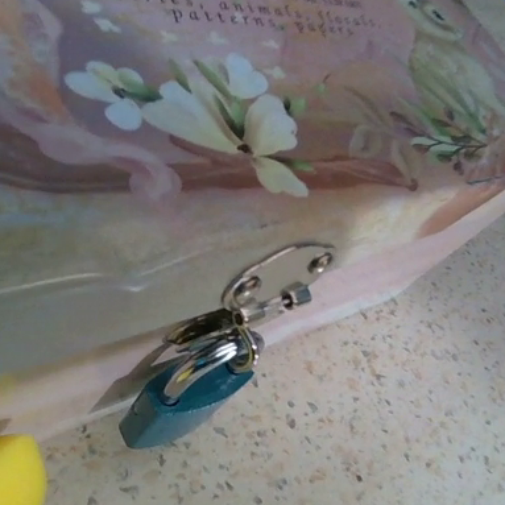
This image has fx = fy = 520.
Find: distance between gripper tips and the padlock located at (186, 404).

2.7 centimeters.

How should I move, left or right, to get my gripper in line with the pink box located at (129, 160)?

Left.

